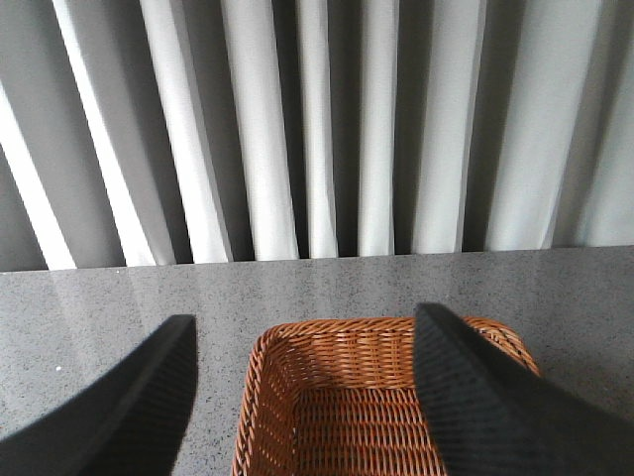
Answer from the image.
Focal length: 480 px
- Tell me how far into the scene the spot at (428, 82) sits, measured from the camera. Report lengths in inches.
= 22.4
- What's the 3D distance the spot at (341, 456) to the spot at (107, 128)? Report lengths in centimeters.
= 43.8
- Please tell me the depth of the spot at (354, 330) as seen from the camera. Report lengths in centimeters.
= 46.1
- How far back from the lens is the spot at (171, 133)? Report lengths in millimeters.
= 598
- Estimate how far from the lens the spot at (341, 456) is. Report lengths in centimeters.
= 40.8
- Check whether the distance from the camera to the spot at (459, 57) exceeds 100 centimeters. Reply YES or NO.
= NO
